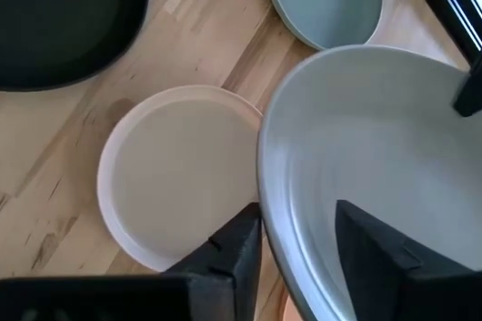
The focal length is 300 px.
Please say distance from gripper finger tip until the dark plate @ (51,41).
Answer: 257 mm.
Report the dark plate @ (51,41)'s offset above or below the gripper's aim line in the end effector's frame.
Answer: Up: 66 mm.
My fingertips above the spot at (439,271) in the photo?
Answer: Yes.
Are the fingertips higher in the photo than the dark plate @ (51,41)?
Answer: No.
